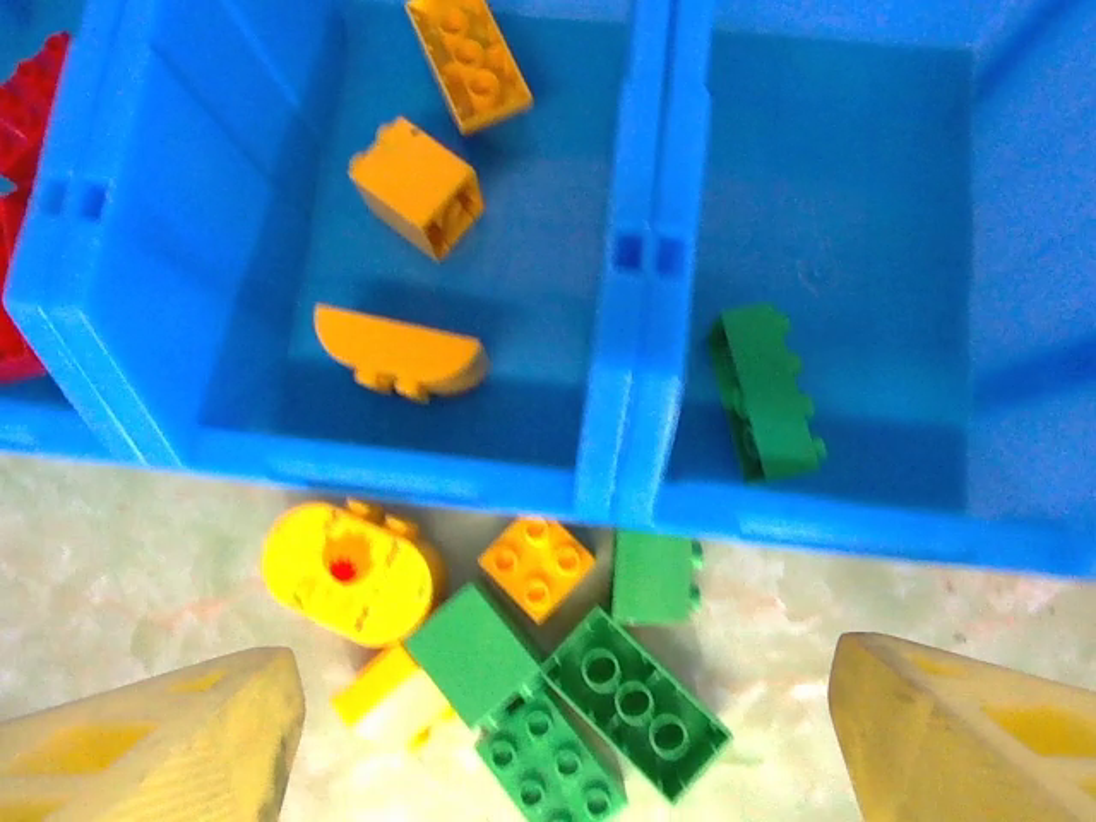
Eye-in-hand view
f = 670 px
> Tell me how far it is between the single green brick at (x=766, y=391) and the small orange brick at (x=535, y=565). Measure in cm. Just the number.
10.4
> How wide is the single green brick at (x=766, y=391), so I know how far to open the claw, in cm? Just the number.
2.9
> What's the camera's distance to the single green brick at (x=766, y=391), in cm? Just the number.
23.7
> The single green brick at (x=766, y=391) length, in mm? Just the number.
63
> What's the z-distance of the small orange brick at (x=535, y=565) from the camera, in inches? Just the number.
9.6
